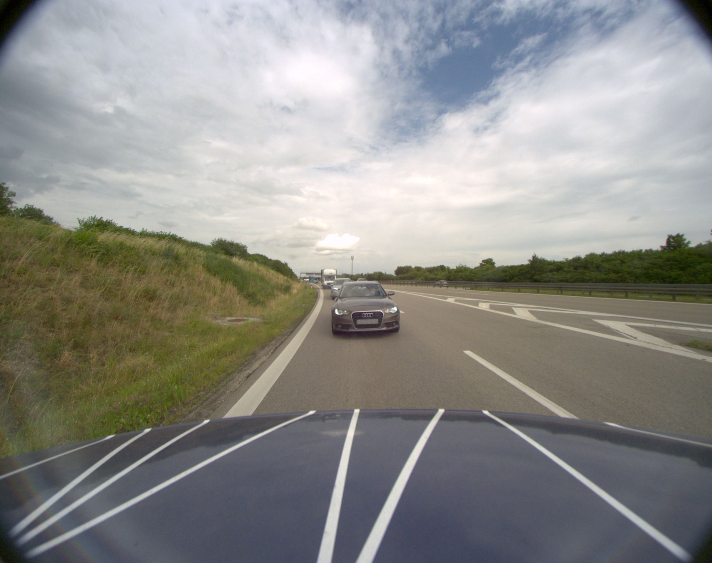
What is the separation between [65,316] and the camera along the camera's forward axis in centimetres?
619

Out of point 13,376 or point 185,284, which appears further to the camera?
point 185,284

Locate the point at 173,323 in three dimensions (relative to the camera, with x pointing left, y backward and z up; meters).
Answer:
(6.27, -8.51, -1.34)

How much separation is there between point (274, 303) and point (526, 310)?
16129mm

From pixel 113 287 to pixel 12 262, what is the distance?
2.19 m

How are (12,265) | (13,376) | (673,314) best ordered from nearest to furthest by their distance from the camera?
(13,376)
(12,265)
(673,314)

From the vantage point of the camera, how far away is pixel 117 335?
21.3 ft

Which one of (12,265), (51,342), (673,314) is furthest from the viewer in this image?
(673,314)

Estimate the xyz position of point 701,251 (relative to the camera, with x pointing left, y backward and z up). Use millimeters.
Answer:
(-35966, -26116, 3416)

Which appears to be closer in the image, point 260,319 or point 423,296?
point 260,319

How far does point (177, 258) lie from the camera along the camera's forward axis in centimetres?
1397

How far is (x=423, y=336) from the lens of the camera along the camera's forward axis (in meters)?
7.09

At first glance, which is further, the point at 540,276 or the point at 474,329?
the point at 540,276

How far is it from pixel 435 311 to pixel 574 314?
5332 millimetres

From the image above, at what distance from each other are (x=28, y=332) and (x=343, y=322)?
261 inches

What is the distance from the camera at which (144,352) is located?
6387 mm

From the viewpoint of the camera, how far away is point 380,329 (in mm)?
6293

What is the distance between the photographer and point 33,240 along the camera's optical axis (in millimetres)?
8216

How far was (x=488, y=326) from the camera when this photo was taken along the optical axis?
826 cm

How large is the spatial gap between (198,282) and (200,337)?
7309 millimetres

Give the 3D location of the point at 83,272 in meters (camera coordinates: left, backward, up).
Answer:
(9.06, -8.26, 0.40)

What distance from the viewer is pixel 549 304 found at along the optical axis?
13.2 m

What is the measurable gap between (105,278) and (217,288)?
6182 millimetres
